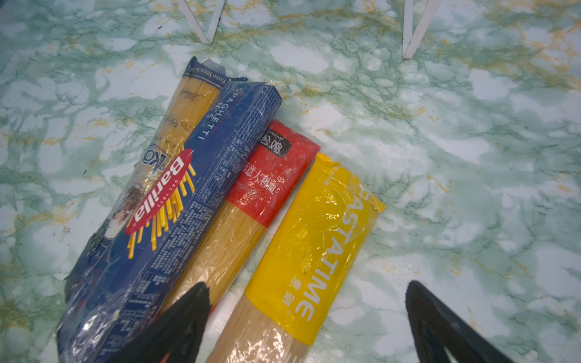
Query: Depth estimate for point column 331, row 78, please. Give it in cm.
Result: about 27.0 centimetres
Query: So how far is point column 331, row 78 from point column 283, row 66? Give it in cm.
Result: about 6.9 centimetres
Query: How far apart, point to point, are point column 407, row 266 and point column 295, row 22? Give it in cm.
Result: about 33.3 centimetres
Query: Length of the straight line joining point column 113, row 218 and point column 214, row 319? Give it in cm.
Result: about 14.2 centimetres
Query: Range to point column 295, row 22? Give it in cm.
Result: about 29.8 centimetres
